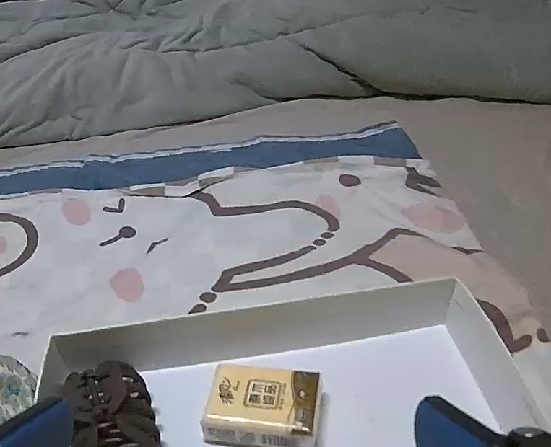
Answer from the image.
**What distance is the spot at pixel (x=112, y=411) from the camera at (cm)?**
31.2 centimetres

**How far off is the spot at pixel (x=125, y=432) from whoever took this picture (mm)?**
311 millimetres

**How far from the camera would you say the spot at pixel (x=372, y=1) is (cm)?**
83.9 centimetres

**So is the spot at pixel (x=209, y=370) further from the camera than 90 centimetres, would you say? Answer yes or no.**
no

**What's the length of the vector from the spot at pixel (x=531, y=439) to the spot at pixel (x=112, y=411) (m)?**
0.285 metres

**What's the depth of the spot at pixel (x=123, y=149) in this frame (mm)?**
699 millimetres

